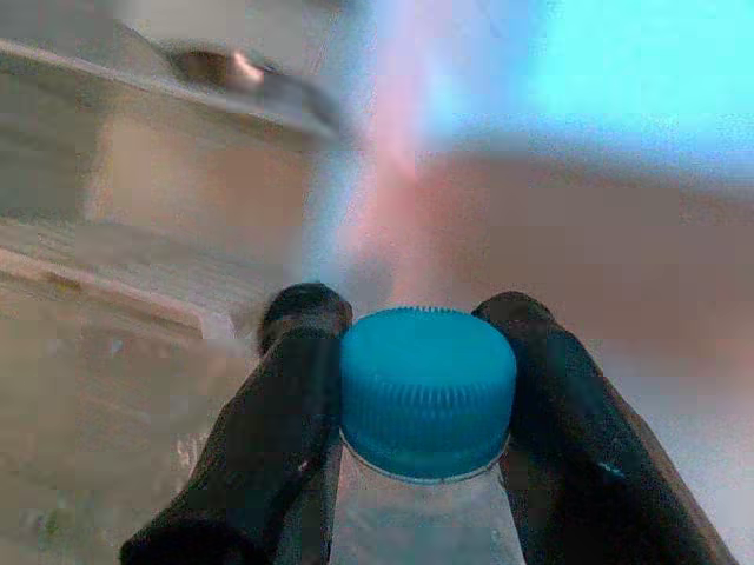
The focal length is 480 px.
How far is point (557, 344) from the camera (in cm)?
7.3
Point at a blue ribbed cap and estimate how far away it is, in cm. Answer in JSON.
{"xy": [428, 373], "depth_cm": 6.9}
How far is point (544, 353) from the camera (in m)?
0.071
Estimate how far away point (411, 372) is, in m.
0.070
